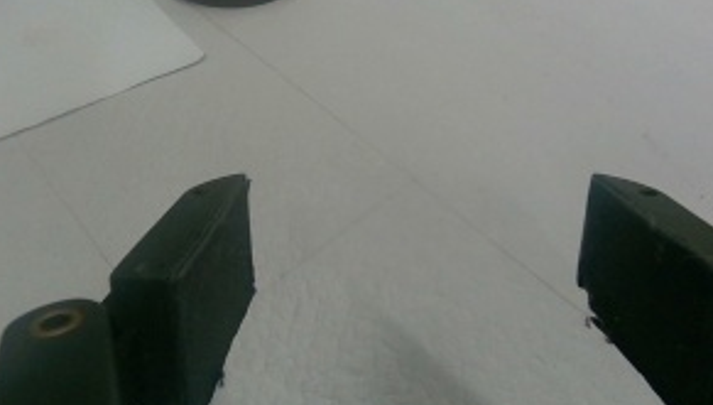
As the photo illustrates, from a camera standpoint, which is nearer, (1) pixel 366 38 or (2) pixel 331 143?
(2) pixel 331 143

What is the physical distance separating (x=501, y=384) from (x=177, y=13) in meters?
0.20

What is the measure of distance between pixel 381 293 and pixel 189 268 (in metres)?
0.09

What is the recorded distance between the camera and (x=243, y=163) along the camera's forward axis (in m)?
0.18

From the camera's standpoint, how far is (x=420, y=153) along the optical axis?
0.624ft

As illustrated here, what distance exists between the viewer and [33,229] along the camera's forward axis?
0.16 m

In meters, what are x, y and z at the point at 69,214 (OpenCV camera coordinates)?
(-0.088, 0.004, 0.166)

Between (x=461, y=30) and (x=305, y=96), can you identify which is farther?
(x=461, y=30)

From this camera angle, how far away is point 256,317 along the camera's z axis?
0.486ft

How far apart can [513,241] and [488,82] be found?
0.08 metres

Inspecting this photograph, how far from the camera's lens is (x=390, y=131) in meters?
0.20

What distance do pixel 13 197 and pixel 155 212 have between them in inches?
1.77

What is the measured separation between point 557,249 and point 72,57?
0.646 ft

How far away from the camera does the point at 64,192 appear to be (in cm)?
17.1

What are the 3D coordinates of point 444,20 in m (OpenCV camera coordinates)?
(0.041, -0.085, 0.244)

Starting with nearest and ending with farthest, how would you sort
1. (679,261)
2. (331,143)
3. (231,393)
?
(679,261)
(231,393)
(331,143)

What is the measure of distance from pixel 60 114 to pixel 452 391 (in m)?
0.16

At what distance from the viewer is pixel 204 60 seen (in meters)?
0.22

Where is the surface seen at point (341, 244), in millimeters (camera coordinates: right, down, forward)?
(-4, 13, 165)

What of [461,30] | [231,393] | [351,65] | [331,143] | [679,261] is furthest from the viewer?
[461,30]

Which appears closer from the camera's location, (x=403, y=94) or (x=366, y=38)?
(x=403, y=94)

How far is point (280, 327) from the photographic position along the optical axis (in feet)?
0.48

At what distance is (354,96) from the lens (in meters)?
0.21
